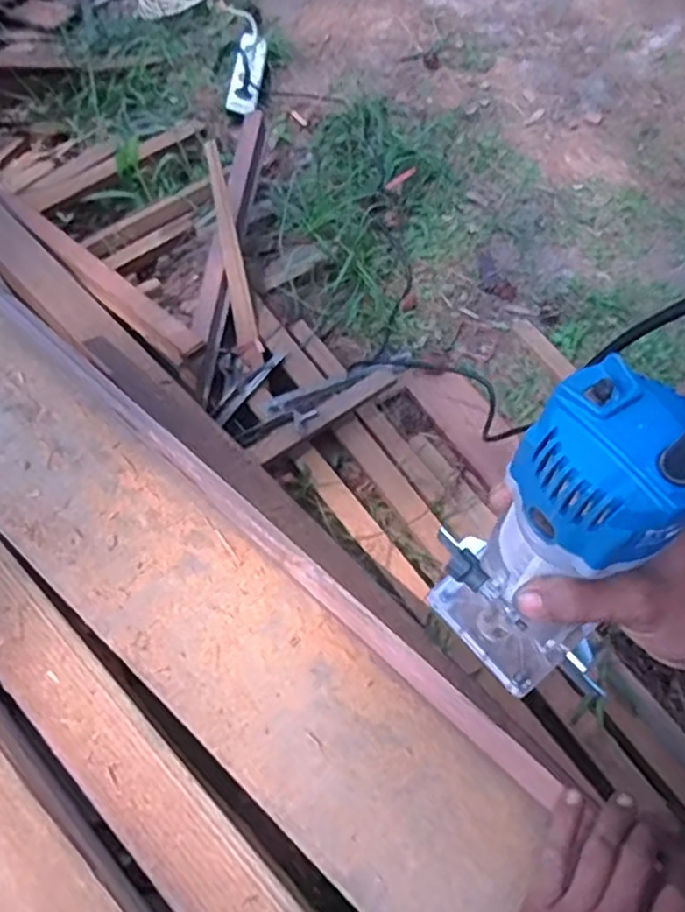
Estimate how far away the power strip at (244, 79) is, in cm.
148.8
